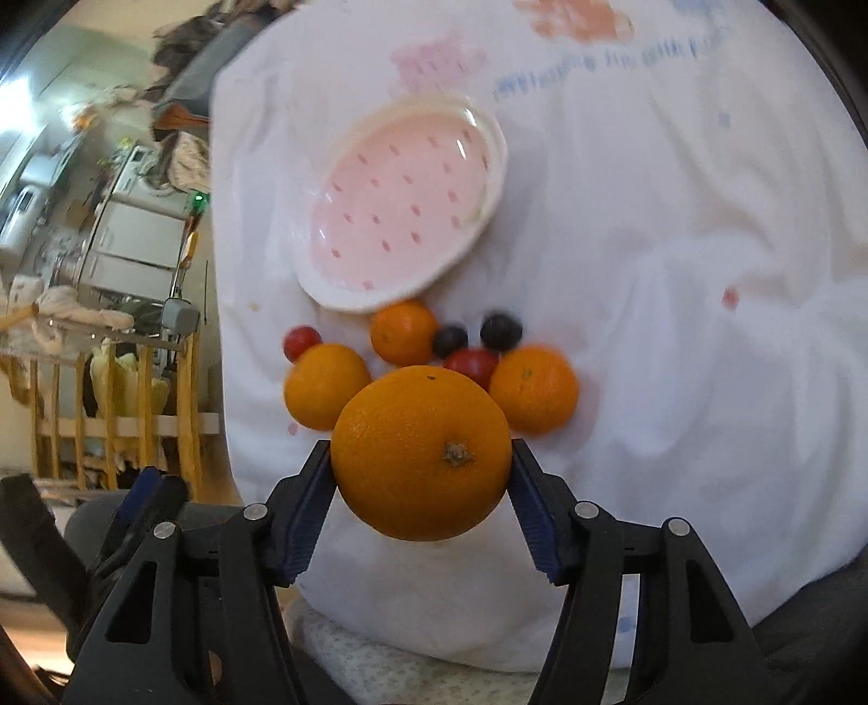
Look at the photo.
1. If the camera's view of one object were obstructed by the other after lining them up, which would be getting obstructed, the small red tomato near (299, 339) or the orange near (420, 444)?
the small red tomato
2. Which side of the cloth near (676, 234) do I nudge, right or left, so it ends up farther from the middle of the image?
left
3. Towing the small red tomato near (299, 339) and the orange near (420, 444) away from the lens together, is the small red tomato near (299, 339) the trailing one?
no
